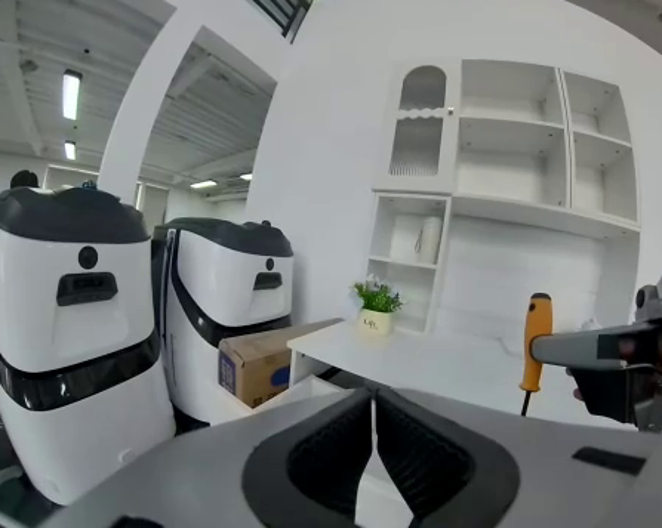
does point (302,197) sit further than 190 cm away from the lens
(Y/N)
N
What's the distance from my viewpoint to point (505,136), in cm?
64.5 cm
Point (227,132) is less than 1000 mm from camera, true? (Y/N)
N
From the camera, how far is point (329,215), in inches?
47.7 in
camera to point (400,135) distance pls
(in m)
0.764 m
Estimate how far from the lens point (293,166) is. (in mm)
1393 mm
